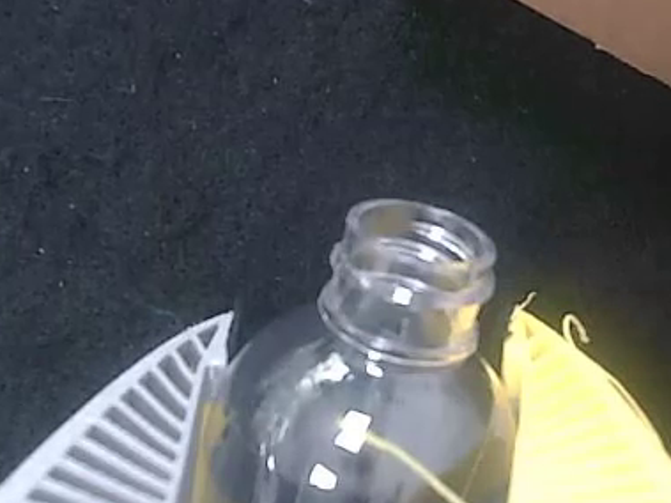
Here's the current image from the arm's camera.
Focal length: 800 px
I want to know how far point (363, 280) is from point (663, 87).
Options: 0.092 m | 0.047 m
0.092 m
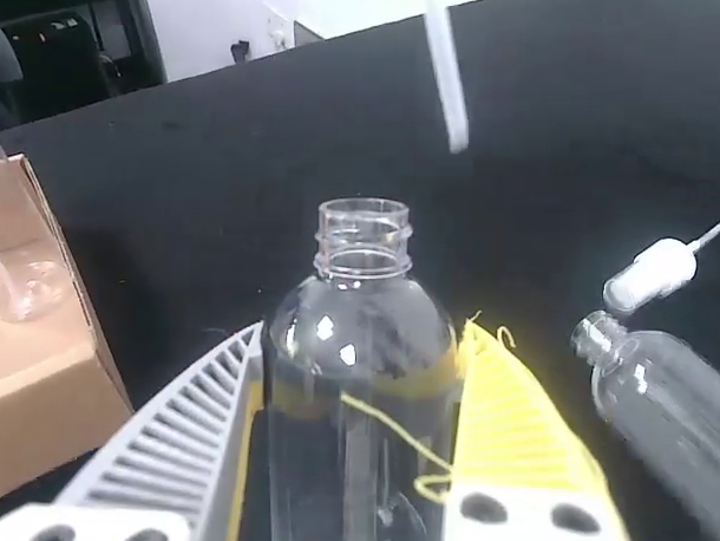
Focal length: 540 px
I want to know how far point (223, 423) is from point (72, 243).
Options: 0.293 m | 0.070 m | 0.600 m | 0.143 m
0.293 m
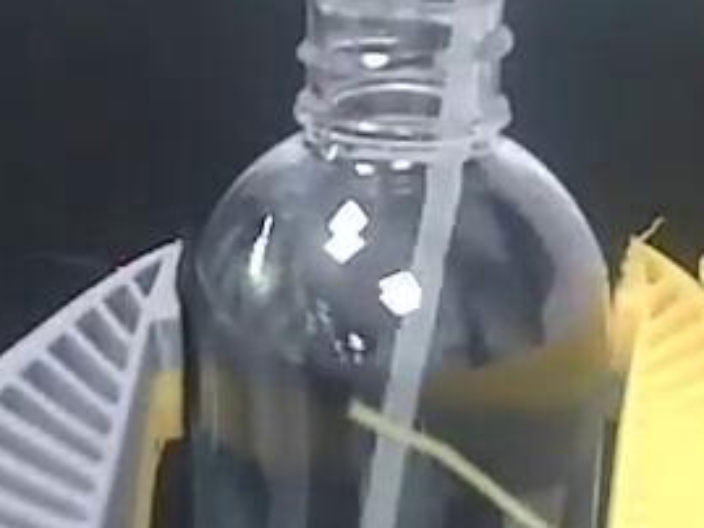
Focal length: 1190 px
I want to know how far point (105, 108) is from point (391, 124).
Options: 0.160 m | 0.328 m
0.328 m
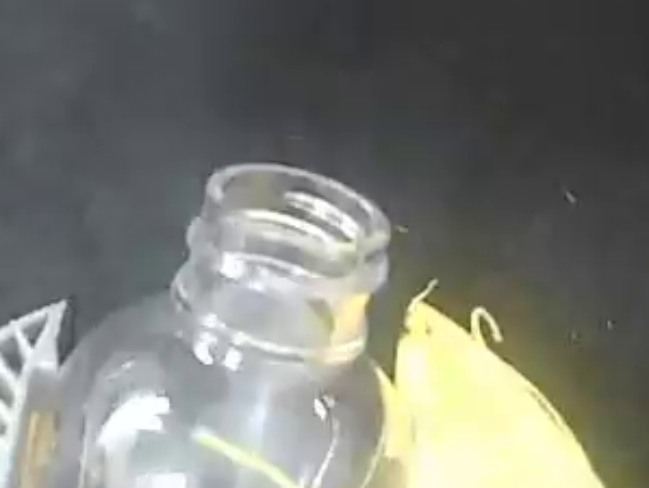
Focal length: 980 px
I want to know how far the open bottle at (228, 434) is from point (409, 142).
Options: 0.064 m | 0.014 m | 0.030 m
0.064 m
